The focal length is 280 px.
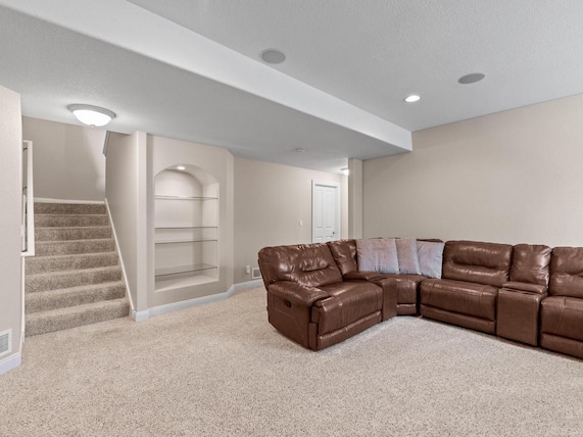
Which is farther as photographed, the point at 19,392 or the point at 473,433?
the point at 19,392

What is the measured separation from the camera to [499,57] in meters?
2.50

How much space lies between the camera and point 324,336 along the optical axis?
2665 millimetres

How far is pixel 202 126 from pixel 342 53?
186 cm

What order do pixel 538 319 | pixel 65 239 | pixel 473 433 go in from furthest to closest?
pixel 65 239, pixel 538 319, pixel 473 433

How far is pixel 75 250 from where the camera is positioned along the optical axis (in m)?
4.18

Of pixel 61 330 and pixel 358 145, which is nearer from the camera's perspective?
pixel 61 330

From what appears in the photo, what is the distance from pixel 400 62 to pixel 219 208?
3209mm

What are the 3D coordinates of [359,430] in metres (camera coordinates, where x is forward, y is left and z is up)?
(1.67, -0.41, -1.27)

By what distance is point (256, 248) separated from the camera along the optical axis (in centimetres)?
553

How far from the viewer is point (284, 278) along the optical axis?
3225 millimetres

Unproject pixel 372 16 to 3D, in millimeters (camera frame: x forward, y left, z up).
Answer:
(1990, -575, 1437)

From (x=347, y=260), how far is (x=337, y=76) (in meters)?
2.35

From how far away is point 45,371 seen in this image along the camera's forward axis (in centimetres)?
235

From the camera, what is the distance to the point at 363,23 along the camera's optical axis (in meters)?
2.07

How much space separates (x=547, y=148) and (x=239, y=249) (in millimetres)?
4766

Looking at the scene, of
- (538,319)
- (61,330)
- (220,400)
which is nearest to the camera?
(220,400)

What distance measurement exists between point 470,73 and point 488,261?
2.27 metres

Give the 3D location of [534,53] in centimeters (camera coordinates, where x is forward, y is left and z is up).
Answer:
(243, -213, 144)

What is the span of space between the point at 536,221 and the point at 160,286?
515cm

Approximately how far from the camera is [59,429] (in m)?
1.70

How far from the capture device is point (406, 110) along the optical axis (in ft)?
12.4
